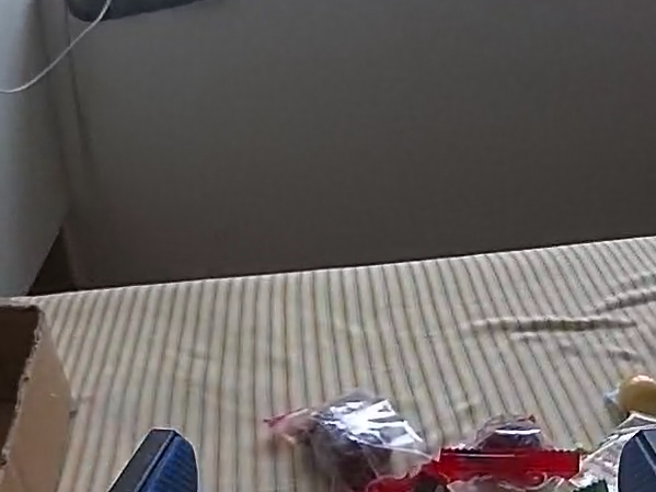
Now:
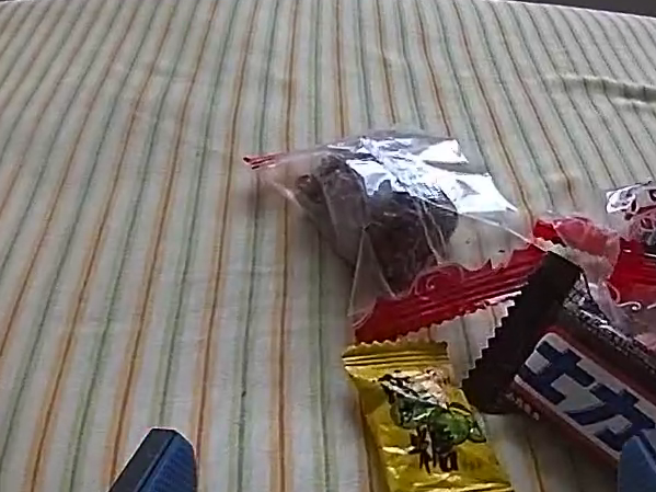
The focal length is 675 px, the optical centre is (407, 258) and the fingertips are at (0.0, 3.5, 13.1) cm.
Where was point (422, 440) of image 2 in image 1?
out of view
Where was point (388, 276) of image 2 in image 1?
[352, 487]
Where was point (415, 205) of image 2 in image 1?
[361, 447]
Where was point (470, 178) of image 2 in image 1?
[395, 424]
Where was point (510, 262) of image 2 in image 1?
[420, 472]
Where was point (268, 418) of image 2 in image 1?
out of view
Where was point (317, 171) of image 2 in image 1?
[306, 427]
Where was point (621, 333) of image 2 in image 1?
out of view
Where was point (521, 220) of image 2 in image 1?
[432, 444]
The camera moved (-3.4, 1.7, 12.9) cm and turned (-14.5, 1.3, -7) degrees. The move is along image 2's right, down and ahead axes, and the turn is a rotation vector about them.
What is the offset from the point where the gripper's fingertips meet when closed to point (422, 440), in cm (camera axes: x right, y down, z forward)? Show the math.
Same point in image 1: out of view, so can't triangulate
Depth ~ 13.7 cm
Right of the camera = (x - centre x) * depth / focal length = (422 - 407) * 13.7 / 675 = 0.3 cm
Down from the camera = (y - centre y) * depth / focal length = (440 - 258) * 13.7 / 675 = 3.7 cm
Offset = (right, down, depth) - fingertips = (0.3, 3.7, 13.7) - (0.0, 3.5, 13.1) = (0.3, 0.2, 0.6) cm
Between the fingers? maybe
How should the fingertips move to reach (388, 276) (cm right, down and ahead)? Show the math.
Same point in image 1: (352, 487)
Lens distortion: too large to triangulate
Depth ~ 16.4 cm
Right of the camera = (x - centre x) * depth / focal length = (388 - 407) * 16.4 / 675 = -0.5 cm
Down from the camera = (y - centre y) * depth / focal length = (276 - 258) * 16.4 / 675 = 0.4 cm
Offset = (right, down, depth) - fingertips = (-0.5, 0.4, 16.4) - (0.0, 3.5, 13.1) = (-0.5, -3.1, 3.3) cm
Between the fingers? no
